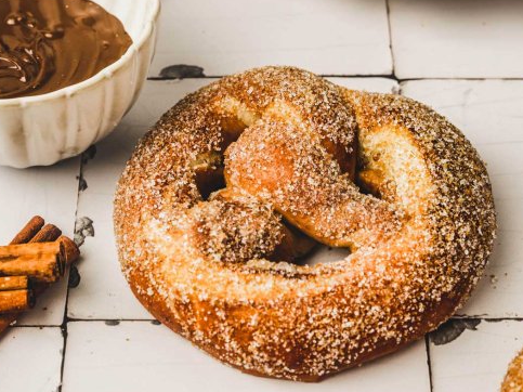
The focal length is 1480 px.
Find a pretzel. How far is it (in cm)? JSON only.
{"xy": [290, 204], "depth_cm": 48.3}
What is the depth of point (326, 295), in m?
0.465
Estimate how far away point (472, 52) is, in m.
0.573
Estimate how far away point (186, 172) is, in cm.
49.4
